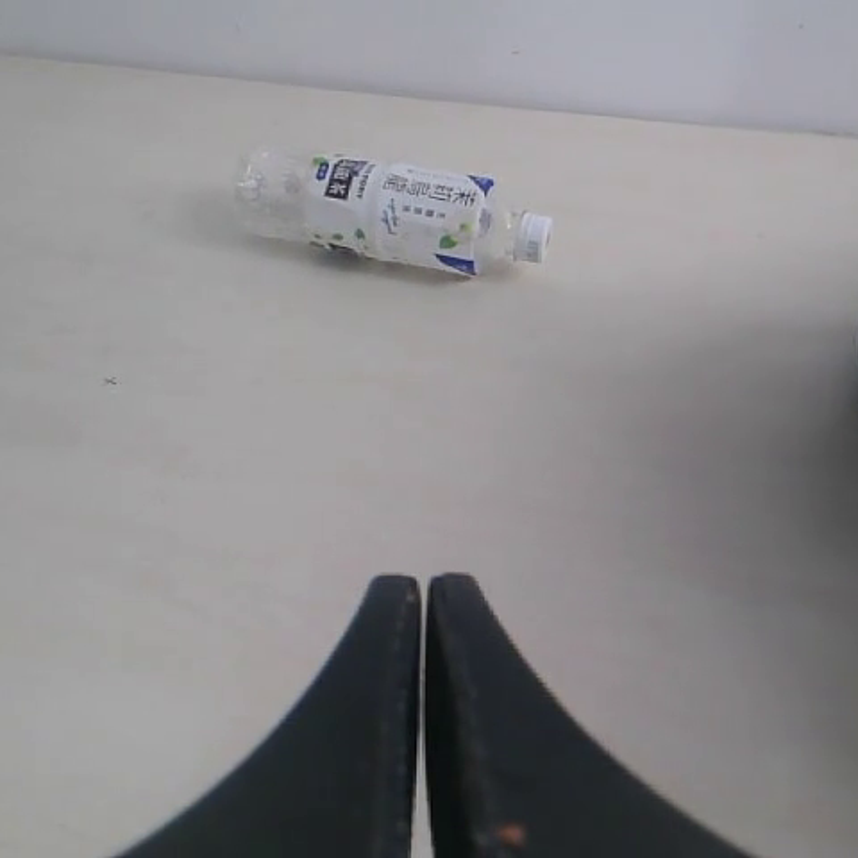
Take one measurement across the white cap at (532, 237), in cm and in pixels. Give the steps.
Physical size ~ 3.0 cm
Opposite edges: (527, 262), (538, 215)
Size in the image = sqrt((538 - 527)**2 + (262 - 215)**2) = 48 px
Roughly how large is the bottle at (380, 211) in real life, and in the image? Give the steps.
Physical size ~ 21.3 cm
Opposite edges: (237, 190), (548, 236)
Size in the image = sqrt((548 - 237)**2 + (236 - 190)**2) = 314 px
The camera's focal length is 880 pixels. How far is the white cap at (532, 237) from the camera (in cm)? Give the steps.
Depth = focal length * physical size / size in the image = 880 * 3.0 / 48 = 55.0 cm
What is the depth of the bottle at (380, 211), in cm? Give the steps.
Depth = focal length * physical size / size in the image = 880 * 21.3 / 314 = 59.7 cm
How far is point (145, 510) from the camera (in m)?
0.462
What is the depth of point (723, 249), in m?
0.601
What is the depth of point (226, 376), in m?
0.530
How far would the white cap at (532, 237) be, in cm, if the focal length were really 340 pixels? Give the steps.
Depth = focal length * physical size / size in the image = 340 * 3.0 / 48 = 21.2 cm
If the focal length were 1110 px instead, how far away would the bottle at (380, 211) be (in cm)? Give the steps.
Depth = focal length * physical size / size in the image = 1110 * 21.3 / 314 = 75.3 cm
